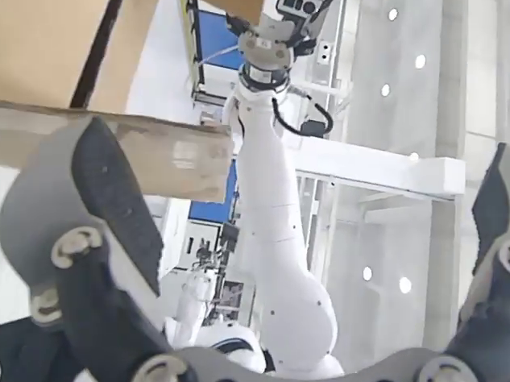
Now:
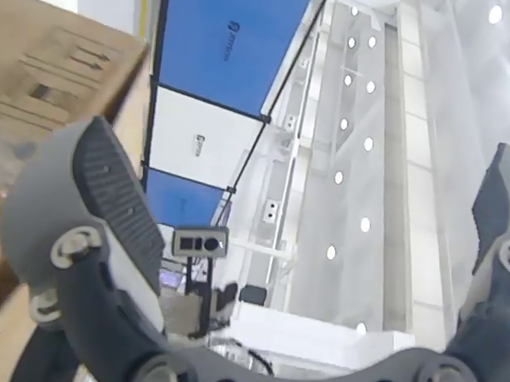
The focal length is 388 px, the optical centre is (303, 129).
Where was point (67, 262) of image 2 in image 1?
on the gripper
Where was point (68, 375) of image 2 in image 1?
on the gripper
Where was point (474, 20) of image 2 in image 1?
out of view
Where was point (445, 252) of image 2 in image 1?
[503, 85]
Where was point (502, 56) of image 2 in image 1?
out of view
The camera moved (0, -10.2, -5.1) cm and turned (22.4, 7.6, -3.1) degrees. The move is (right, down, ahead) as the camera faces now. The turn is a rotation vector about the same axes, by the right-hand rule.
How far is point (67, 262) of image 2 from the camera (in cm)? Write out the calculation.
In image 1: it moves with the camera, so can't triangulate
Depth by eye ≈ 7.4 cm
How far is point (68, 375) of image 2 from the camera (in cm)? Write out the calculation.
In image 1: it moves with the camera, so can't triangulate
Depth by eye ≈ 7.5 cm
